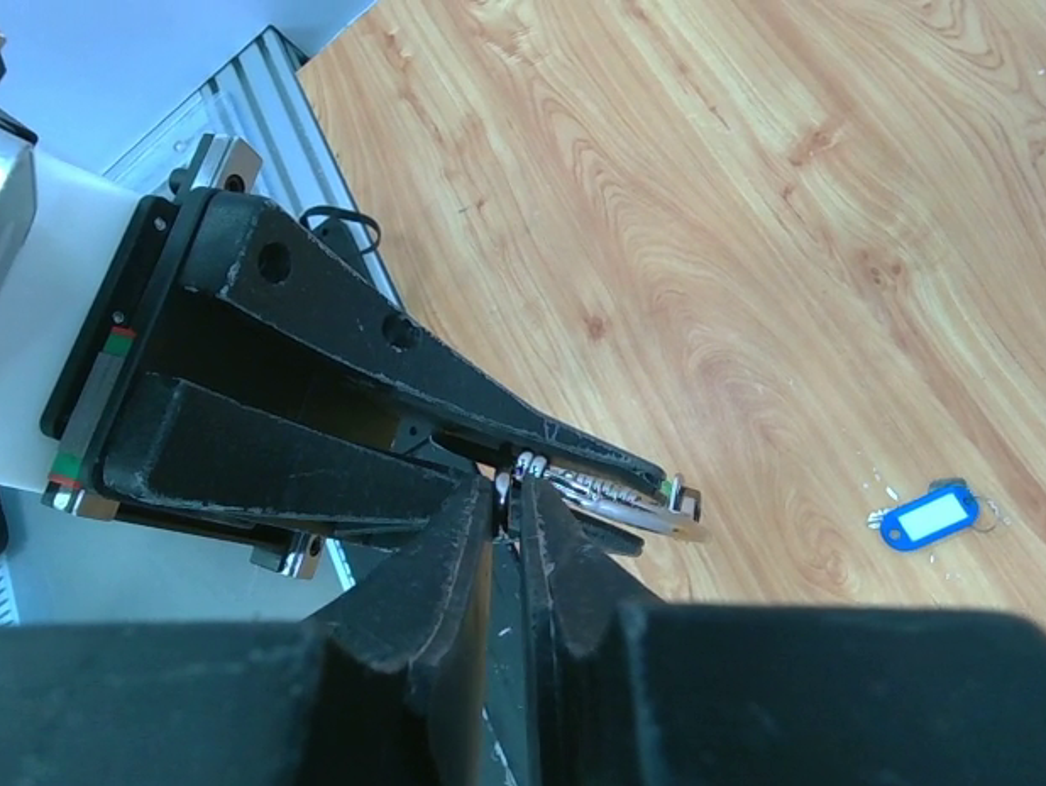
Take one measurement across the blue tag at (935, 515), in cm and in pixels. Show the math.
Physical span ~ 5.0 cm
Endpoints: (882, 538), (975, 498)
Span in pixels = sqrt((975 - 882)**2 + (538 - 498)**2) = 101 px
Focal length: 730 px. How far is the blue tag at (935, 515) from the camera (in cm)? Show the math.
Depth = focal length * physical span / span in pixels = 730 * 5.0 / 101 = 36.1 cm
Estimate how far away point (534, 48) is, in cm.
52.4
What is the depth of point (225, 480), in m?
0.133
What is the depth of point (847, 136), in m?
0.427
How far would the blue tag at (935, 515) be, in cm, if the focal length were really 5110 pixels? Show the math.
Depth = focal length * physical span / span in pixels = 5110 * 5.0 / 101 = 253.0 cm
